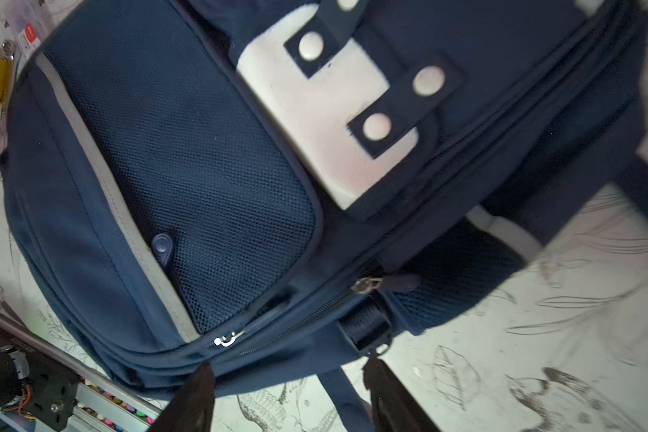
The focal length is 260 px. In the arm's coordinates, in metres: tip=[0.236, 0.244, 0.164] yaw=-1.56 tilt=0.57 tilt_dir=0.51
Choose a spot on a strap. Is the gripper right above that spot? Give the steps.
Strap: at (334, 381)
Spot straight below the gripper: (316, 325)
Error right in the image ≈ -0.003 m
Error up in the image ≈ -0.079 m
Image right, in the arm's axes = (cos(yaw), sin(yaw)) = (cos(-1.56), sin(-1.56)) = (0.011, -1.000)
Image up, in the arm's axes = (-sin(yaw), cos(yaw)) = (1.000, 0.011)
Move = error right × image right + error up × image up = -0.003 × (0.011, -1.000) + (-0.079) × (1.000, 0.011) = (-0.079, 0.002) m
New position = tip + move = (0.236, 0.244) + (-0.079, 0.002) = (0.157, 0.246) m
Length of the move = √((-0.079)² + 0.002²) = 0.079 m
Lined up (within 0.02 m)? 0.079 ≥ 0.02, so no
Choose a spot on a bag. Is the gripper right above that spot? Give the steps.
Bag: at (456, 117)
Spot straight below the gripper: (316, 325)
Error right in the image ≈ 0.072 m
Error up in the image ≈ 0.103 m
Image right, in the arm's axes = (cos(yaw), sin(yaw)) = (cos(-1.56), sin(-1.56)) = (0.011, -1.000)
Image up, in the arm's axes = (-sin(yaw), cos(yaw)) = (1.000, 0.011)
Move = error right × image right + error up × image up = 0.072 × (0.011, -1.000) + 0.103 × (1.000, 0.011) = (0.104, -0.071) m
New position = tip + move = (0.236, 0.244) + (0.104, -0.071) = (0.340, 0.173) m
Length of the move = √(0.104² + (-0.071)²) = 0.126 m
Lined up (within 0.02 m)? 0.126 ≥ 0.02, so no
